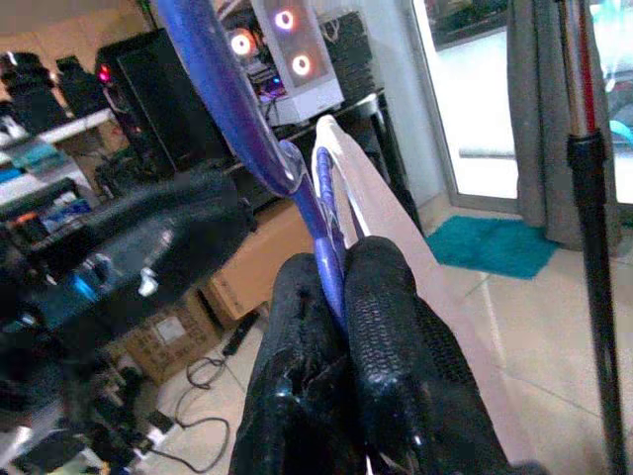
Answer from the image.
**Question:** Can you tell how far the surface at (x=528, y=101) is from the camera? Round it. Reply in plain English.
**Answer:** Along the camera's viewing axis, the surface at (x=528, y=101) is 1.13 m out.

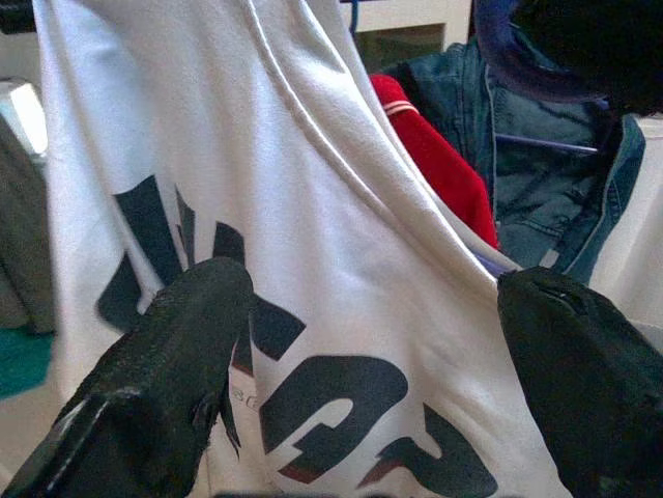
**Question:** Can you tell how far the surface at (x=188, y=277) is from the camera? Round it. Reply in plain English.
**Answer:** Along the camera's viewing axis, the surface at (x=188, y=277) is 0.08 m out.

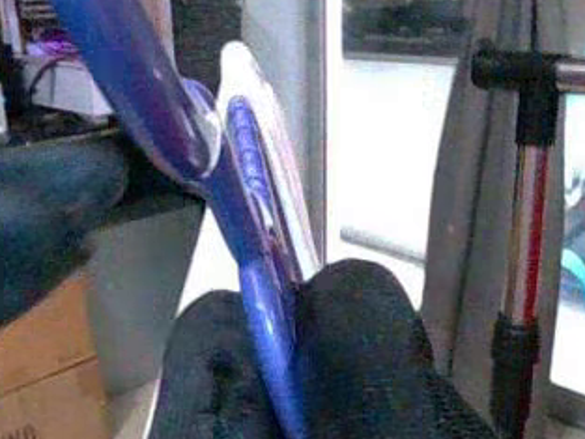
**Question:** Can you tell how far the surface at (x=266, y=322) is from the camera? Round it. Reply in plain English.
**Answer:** Along the camera's viewing axis, the surface at (x=266, y=322) is 0.08 m out.

